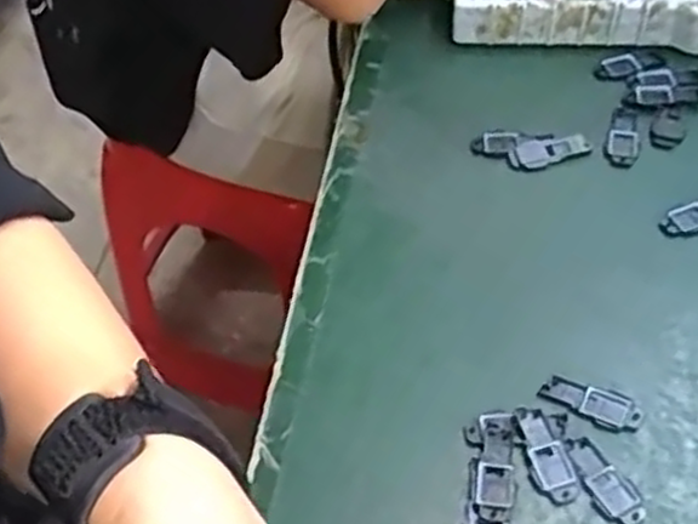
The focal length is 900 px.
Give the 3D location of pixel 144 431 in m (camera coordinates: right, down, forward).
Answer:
(-0.058, 0.048, 0.251)

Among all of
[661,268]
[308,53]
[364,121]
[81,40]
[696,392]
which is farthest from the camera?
[81,40]

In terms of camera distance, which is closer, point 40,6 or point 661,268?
point 661,268

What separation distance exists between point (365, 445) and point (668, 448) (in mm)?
118

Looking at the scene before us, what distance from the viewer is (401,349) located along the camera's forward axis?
15.07 inches

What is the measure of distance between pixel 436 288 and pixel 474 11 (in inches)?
6.63

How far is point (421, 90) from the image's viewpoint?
482mm

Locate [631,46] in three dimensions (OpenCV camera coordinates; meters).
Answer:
(0.153, -0.116, 0.492)

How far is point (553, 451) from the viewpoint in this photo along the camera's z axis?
34.7cm

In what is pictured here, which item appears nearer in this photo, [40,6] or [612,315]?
[612,315]

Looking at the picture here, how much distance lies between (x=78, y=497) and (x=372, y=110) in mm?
283

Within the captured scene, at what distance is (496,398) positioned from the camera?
36.3 centimetres

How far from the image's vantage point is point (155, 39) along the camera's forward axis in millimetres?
716

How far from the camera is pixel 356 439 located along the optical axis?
35.8 cm

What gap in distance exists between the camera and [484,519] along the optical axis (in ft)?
1.09

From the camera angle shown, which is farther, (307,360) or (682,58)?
(682,58)

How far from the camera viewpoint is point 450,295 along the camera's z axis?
1.325ft

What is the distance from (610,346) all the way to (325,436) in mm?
126

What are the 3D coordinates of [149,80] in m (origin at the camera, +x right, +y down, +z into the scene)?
(-0.171, -0.155, 0.772)

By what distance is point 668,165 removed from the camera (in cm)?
44.1

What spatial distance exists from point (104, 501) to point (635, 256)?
0.27m

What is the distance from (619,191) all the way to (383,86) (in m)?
0.14

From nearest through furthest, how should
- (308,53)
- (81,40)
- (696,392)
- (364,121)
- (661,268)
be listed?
(696,392) → (661,268) → (364,121) → (308,53) → (81,40)
